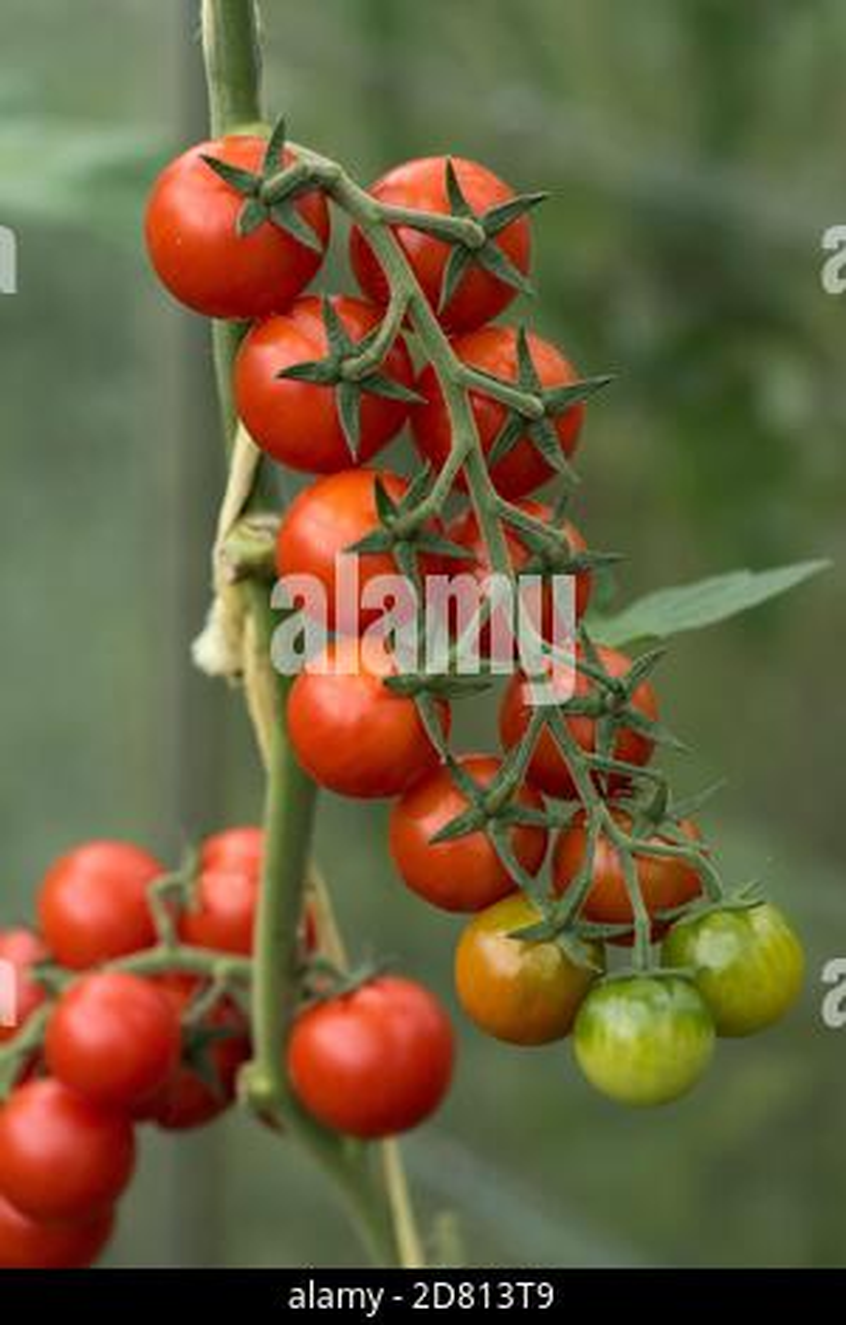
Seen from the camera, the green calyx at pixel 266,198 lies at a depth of 0.55 m.
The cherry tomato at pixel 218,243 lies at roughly 0.55 m from the camera.
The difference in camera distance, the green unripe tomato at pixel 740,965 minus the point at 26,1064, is -0.16 m.
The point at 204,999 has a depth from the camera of 0.69 m.
